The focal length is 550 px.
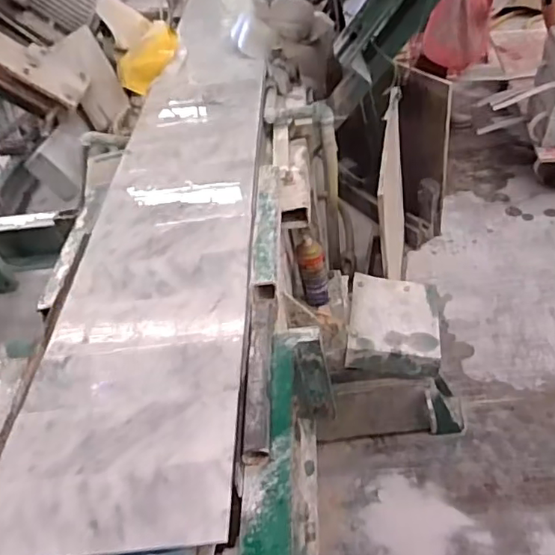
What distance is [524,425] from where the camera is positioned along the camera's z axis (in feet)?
4.624

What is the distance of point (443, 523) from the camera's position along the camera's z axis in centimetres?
126.1

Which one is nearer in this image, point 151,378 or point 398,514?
point 151,378

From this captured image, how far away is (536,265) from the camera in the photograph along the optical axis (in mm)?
1800

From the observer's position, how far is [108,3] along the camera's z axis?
5.122 feet

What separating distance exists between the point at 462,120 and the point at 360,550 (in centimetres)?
212.9

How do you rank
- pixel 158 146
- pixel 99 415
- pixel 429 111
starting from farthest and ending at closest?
pixel 429 111
pixel 158 146
pixel 99 415

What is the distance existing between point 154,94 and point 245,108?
0.293m

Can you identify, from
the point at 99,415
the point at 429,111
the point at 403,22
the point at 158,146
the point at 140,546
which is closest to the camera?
the point at 140,546

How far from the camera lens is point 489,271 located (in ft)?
6.014

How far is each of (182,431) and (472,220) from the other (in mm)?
1647

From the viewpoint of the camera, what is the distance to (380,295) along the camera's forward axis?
4.471 feet

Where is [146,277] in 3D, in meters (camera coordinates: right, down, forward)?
(-0.215, 0.003, 0.972)

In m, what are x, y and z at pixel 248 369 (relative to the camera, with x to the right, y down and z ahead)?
(-0.036, 0.131, 0.778)

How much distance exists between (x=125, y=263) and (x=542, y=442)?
3.691 ft

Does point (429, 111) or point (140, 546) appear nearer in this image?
point (140, 546)

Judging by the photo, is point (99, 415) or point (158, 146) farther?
point (158, 146)

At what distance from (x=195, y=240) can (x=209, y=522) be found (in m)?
0.533

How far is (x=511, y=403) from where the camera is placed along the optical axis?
1.466 meters

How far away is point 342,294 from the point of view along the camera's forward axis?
136.6cm

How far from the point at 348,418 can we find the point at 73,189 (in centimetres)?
87.6

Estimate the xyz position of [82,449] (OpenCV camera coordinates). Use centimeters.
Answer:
(-24.6, 22.5, 73.5)

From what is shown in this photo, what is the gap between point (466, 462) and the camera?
1.355 m
